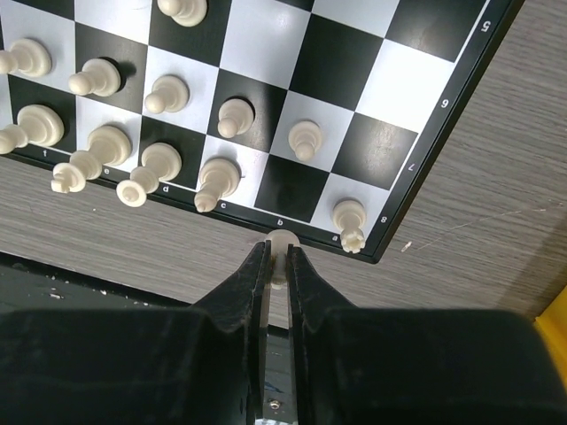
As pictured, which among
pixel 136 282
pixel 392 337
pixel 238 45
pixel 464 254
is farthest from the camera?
pixel 136 282

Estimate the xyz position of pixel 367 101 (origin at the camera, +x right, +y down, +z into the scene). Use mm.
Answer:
(37, -49, 153)

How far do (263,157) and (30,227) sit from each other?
16.9 centimetres

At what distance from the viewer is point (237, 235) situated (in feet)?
0.707

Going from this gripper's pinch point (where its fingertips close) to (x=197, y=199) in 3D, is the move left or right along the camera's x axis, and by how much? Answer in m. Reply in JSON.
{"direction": "left", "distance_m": 0.035}

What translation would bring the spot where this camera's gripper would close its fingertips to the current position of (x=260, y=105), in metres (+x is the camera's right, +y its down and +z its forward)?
(-0.008, -0.066, 0.008)

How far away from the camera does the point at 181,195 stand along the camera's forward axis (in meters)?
0.185

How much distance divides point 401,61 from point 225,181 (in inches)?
3.70

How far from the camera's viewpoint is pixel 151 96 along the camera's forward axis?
13.7cm

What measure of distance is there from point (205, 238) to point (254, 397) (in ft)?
0.471

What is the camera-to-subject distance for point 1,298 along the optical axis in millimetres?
260

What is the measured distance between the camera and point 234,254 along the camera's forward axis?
0.223 m

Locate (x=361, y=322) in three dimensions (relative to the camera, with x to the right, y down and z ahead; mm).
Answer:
(7, 11, 34)

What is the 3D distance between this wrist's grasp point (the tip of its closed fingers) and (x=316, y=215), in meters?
0.044

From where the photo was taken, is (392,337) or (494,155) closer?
(392,337)

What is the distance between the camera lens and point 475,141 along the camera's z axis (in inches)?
6.89

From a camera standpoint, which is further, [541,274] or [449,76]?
[541,274]

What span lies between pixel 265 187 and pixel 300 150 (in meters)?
0.040

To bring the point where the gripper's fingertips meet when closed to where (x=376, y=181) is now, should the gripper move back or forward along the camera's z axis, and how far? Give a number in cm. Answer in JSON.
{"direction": "forward", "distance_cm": 2.3}

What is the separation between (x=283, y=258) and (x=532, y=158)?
140 mm

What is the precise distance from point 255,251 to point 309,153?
0.046 meters

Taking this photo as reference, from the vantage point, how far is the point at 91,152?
0.156 meters

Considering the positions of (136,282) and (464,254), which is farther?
(136,282)

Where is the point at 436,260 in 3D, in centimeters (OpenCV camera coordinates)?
(9.4, 3.0, 21.4)

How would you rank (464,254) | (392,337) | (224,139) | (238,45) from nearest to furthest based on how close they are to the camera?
(392,337), (238,45), (224,139), (464,254)

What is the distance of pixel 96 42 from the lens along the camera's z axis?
14.9 centimetres

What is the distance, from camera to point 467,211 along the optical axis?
0.196 metres
